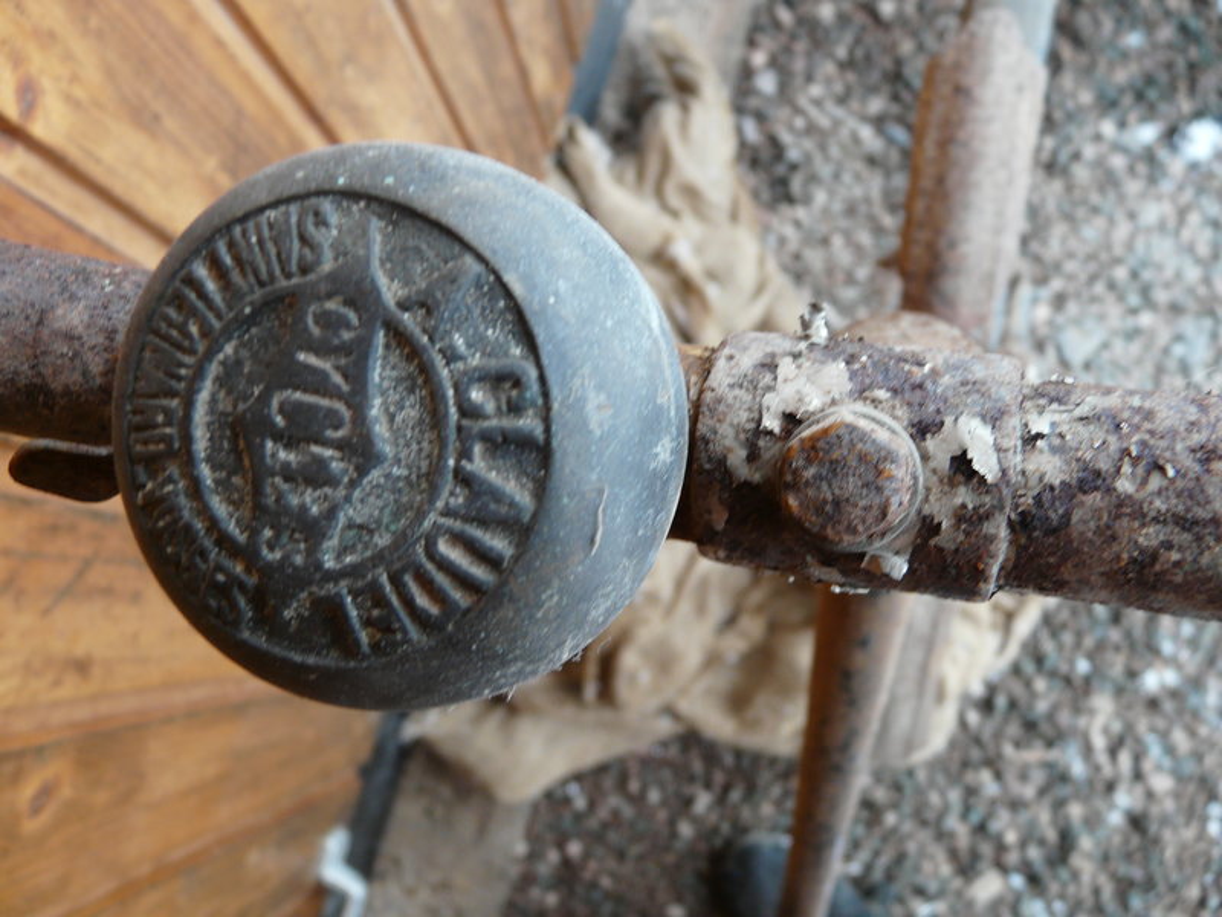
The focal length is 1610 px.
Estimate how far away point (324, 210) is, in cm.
17.0
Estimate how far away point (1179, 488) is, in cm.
16.8
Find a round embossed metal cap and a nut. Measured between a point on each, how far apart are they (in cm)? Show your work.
Round embossed metal cap: at (399, 424), depth ≈ 16.5 cm
Nut: at (851, 477), depth ≈ 16.7 cm
Gap across the image ≈ 4.7 cm
Depth gap = 16.7 − 16.5 = 0.2 cm
Straight-line distance = √(gap across the image² + depth gap²) = √(4.7² + 0.2²) = 4.7 cm
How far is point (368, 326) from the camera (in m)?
0.165
